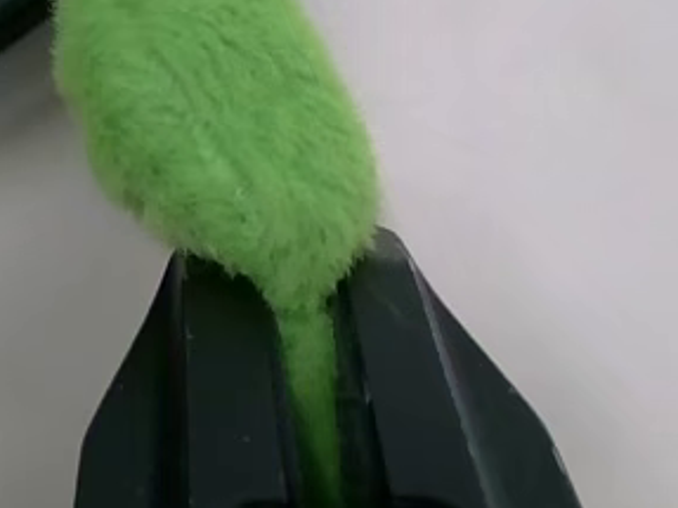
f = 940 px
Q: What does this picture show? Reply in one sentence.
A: A fuzzy, bright green item is pinched between the dark fingers of a gripper, over a plain, pale surface.
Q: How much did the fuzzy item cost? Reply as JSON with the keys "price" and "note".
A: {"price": null, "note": "The price can't be told from the photo."}
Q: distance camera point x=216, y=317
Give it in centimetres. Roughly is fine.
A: Around 7 cm.
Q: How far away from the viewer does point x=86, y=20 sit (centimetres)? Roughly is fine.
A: Around 8 cm.
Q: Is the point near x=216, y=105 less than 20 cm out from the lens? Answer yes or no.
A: Yes.
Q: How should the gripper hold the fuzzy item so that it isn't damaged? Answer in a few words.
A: Gently but firmly, without yanking.
